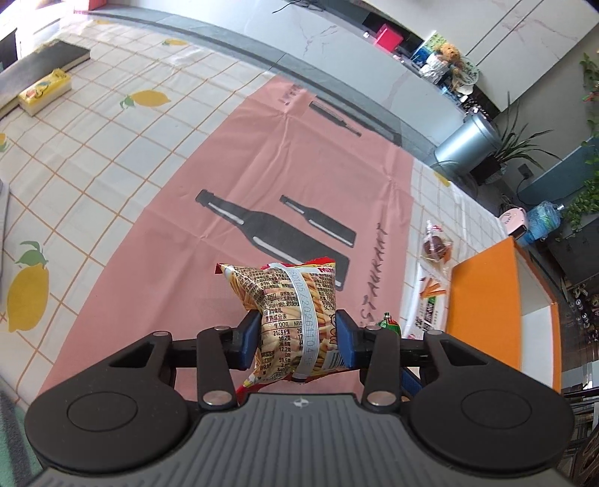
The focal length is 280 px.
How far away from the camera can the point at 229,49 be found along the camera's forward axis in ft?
3.751

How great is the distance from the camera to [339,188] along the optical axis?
0.360 m

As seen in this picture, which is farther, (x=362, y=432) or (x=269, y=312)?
(x=269, y=312)

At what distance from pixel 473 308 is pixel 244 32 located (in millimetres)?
1746

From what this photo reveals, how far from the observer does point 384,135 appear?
1.349 metres

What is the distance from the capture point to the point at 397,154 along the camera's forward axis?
470 mm

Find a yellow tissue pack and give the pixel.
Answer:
(45, 90)

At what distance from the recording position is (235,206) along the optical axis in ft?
0.926

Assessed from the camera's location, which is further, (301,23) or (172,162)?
(301,23)

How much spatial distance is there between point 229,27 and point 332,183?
5.200 feet

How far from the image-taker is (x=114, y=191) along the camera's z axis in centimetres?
22.8

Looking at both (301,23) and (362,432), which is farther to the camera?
(301,23)

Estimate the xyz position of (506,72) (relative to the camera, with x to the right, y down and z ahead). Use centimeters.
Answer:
(137.8, -119.3, 118.1)

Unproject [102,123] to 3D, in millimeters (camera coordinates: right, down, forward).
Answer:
(-238, -153, 248)

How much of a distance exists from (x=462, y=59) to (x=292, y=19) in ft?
3.532

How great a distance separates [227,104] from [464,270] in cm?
42.7

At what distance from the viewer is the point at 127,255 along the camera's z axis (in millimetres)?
213

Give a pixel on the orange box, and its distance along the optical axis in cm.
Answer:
[487, 307], 29.5 cm

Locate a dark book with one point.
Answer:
[41, 63]

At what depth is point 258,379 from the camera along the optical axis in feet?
0.444
